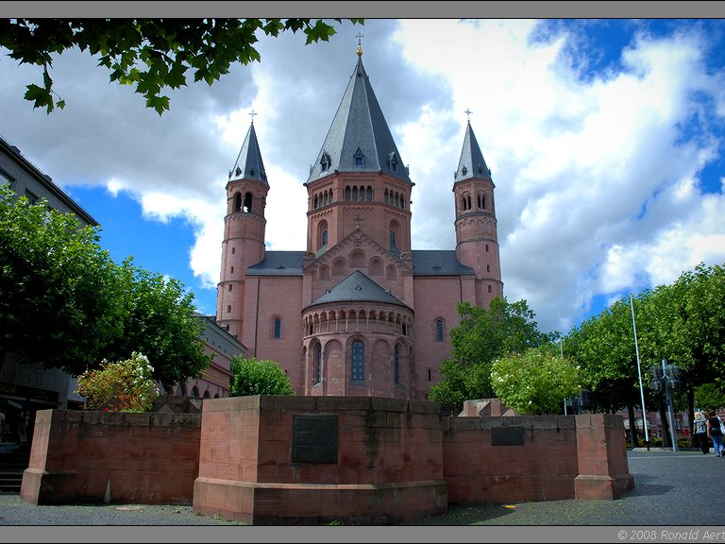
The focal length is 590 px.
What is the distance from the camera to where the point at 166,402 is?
2011 centimetres

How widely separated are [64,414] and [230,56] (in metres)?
9.71

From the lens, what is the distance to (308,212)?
2911 inches

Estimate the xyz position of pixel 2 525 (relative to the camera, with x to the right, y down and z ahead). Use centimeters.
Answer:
(-579, 407, 950)

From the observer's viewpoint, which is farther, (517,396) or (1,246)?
(517,396)

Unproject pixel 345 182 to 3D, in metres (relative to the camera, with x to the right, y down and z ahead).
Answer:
(-1.98, -10.69, 71.23)

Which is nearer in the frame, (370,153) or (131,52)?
(131,52)

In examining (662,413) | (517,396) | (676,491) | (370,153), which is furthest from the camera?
(370,153)

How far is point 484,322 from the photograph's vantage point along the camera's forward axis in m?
54.5

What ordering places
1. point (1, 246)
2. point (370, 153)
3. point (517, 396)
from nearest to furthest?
point (1, 246) < point (517, 396) < point (370, 153)

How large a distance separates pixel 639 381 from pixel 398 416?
33506 millimetres

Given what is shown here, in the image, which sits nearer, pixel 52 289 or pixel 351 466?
pixel 351 466

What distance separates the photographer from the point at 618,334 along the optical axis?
149 ft

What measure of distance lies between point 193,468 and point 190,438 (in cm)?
68

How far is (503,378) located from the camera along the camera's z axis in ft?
82.2

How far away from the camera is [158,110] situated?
25.9 ft

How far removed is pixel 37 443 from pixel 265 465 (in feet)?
21.9

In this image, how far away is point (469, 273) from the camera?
68.8m

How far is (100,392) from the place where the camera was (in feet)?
50.5

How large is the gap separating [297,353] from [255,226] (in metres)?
17.3

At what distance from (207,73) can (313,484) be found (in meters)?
7.25

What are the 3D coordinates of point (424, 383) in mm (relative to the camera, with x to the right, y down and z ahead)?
(6674, 12079, 64254)

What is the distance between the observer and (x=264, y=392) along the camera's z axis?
5070 cm
